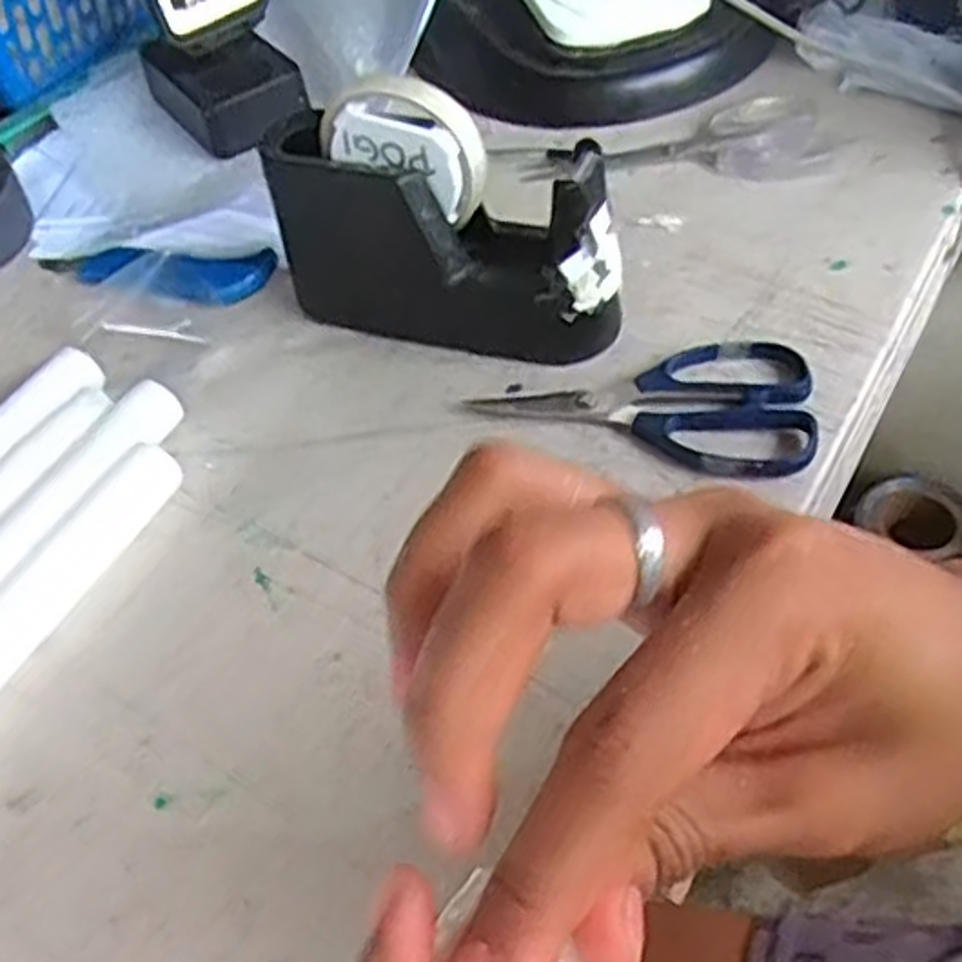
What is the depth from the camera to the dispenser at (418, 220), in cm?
52.8
